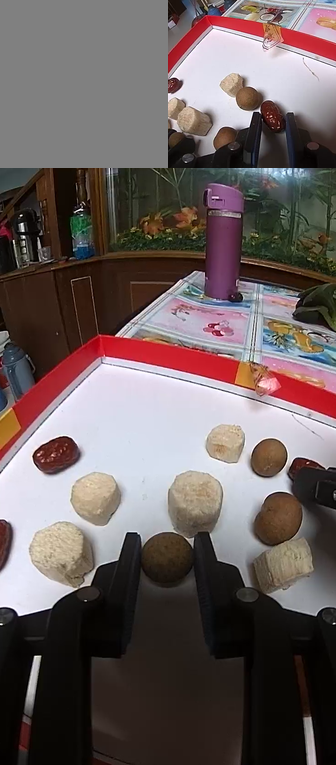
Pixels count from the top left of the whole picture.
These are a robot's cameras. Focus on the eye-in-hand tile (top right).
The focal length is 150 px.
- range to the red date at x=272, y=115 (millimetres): 115
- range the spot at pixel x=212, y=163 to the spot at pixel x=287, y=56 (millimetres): 133
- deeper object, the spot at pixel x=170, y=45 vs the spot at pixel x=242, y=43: spot at pixel x=170, y=45
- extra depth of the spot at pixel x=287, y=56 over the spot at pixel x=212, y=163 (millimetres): 96
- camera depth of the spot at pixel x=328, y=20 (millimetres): 177
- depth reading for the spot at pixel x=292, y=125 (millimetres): 97
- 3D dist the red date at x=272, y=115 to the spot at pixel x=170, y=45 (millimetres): 2564
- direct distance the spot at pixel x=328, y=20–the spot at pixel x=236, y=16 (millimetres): 155
